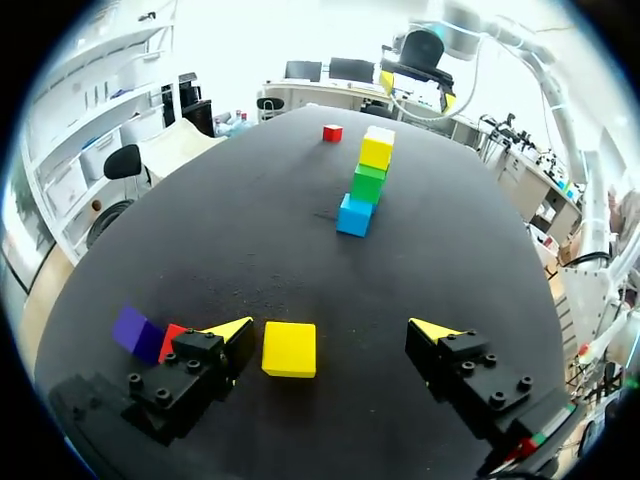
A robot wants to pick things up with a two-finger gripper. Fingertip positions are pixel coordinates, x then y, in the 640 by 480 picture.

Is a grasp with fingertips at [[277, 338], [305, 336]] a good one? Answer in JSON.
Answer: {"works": false, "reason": "too_narrow"}

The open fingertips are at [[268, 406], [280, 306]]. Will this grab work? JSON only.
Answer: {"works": true}

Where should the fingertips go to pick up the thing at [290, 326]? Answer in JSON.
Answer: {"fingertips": [[254, 352], [330, 357]]}

